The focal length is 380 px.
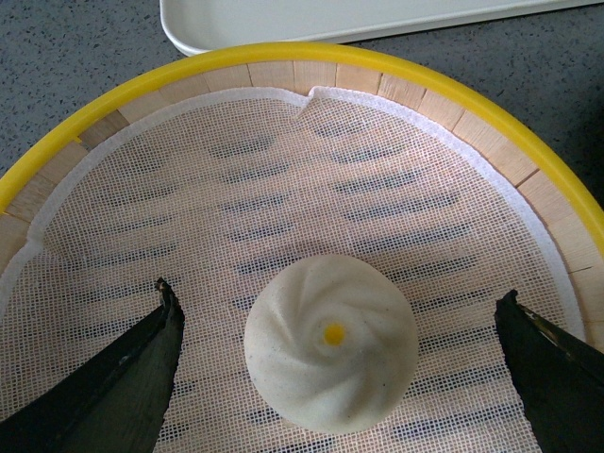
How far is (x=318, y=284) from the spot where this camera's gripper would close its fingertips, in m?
0.018

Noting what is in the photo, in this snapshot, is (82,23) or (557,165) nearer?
(557,165)

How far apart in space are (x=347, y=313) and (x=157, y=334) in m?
0.053

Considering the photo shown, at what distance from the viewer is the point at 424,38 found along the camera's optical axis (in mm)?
215

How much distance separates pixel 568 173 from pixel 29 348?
0.195 m

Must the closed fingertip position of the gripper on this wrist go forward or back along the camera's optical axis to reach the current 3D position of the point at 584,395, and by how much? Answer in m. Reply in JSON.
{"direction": "back", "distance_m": 0.030}

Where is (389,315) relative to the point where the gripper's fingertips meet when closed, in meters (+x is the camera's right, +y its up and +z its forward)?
(0.018, -0.004, 0.013)

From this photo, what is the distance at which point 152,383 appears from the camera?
0.082 m

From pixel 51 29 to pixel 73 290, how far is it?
7.39 inches

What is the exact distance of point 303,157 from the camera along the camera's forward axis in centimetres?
16.4

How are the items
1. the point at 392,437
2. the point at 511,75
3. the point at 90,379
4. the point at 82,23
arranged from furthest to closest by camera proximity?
the point at 82,23
the point at 511,75
the point at 392,437
the point at 90,379

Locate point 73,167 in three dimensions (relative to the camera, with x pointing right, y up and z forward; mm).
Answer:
(-87, 25, 142)

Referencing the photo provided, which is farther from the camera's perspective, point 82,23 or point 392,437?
point 82,23

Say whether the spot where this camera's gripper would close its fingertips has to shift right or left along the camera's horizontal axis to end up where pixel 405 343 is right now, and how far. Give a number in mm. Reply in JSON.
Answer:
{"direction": "right", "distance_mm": 22}

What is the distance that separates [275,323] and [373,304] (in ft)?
0.100

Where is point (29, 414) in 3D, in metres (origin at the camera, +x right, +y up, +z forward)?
(-0.044, -0.030, 0.061)

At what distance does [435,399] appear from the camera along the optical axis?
0.132 metres

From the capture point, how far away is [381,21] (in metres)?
0.219

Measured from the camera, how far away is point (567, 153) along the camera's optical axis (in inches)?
7.45

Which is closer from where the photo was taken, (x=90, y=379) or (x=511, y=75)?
(x=90, y=379)

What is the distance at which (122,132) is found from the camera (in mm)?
147

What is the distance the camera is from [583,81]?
0.664 feet

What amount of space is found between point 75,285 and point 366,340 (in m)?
0.113

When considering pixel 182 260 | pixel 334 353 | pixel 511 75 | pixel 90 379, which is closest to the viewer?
pixel 90 379

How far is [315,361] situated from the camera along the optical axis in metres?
0.107

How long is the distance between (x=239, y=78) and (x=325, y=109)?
1.49 inches

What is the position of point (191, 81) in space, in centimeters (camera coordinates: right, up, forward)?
(-4.2, 5.7, 14.3)
